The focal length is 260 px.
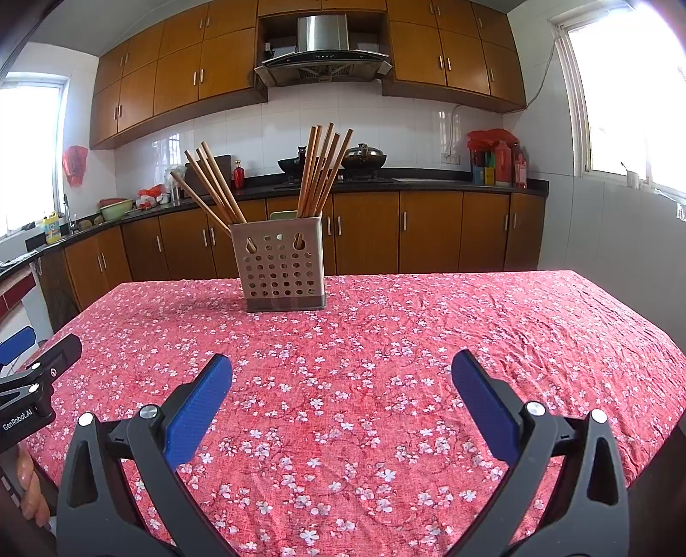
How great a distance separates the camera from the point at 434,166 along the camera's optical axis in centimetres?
194.2

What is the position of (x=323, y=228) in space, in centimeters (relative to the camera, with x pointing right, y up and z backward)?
(-11.0, 29.1, -151.1)

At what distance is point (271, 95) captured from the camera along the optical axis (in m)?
1.67

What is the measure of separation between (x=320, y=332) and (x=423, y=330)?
0.14 metres

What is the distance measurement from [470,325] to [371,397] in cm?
19.7

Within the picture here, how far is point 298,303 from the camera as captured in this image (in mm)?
409

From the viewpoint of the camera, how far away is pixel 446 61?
1291mm

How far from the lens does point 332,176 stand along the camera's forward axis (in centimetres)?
32.8

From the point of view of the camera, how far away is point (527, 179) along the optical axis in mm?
1635

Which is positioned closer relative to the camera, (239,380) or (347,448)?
(347,448)

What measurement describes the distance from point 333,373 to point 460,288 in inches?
12.30

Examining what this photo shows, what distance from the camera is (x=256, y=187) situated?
1879 mm

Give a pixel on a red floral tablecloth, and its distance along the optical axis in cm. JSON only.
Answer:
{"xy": [386, 334], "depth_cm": 34.3}

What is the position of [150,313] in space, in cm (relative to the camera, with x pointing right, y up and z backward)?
(-35.9, -6.6, -39.8)

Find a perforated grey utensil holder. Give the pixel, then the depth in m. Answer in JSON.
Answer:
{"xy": [281, 264], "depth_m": 0.381}

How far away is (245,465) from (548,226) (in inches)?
85.70

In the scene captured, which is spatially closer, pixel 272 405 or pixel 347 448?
pixel 347 448

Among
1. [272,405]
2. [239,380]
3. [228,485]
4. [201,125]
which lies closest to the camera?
[228,485]

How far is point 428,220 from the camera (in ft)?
4.99
